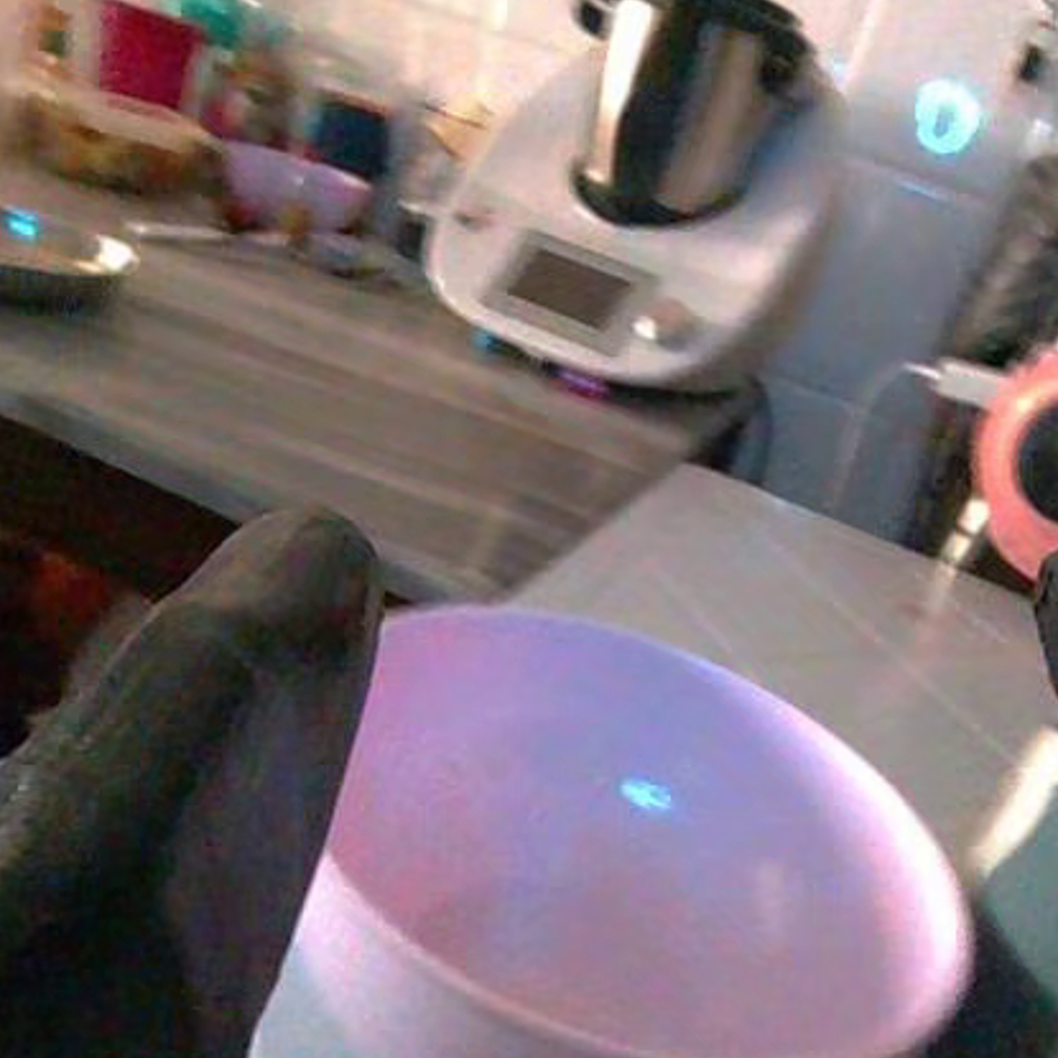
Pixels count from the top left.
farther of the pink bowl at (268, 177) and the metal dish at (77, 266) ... The pink bowl.
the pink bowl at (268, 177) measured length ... 13.0 centimeters.
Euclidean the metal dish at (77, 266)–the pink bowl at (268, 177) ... 41.2 centimeters.
